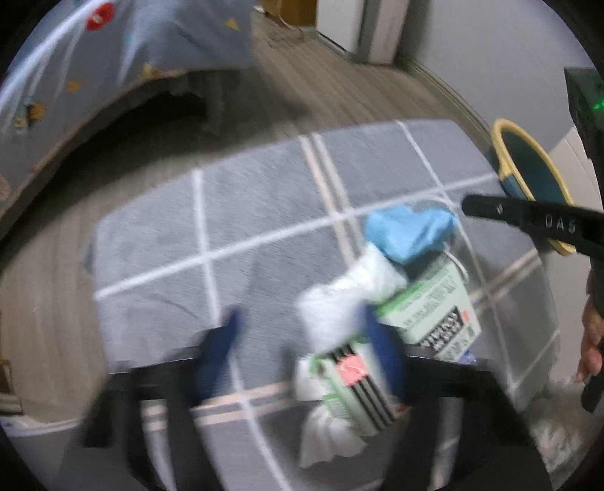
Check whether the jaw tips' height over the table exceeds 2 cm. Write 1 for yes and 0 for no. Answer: 1
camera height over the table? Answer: 17.8 cm
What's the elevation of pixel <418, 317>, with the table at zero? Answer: 3.5 cm
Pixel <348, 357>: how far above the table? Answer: 3.7 cm
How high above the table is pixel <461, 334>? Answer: 2.9 cm
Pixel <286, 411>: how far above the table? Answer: 0.0 cm
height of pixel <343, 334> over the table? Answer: 4.6 cm
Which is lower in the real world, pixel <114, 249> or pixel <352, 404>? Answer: pixel <114, 249>
